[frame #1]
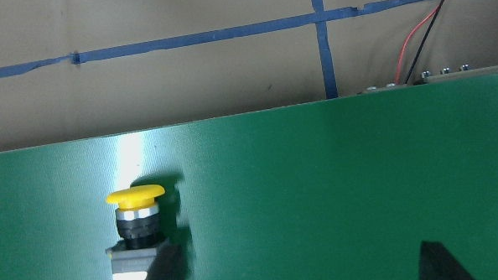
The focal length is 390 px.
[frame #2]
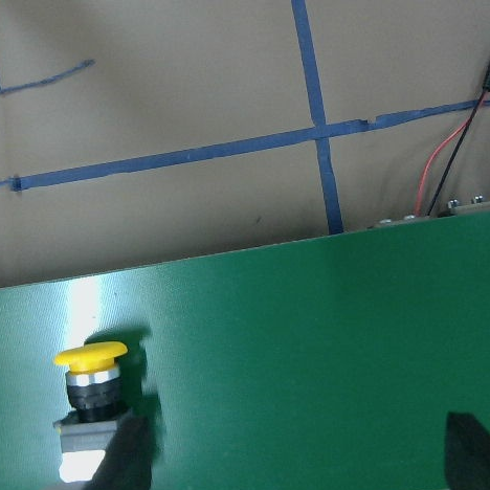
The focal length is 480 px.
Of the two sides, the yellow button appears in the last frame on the left.
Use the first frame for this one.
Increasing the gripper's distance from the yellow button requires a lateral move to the right.
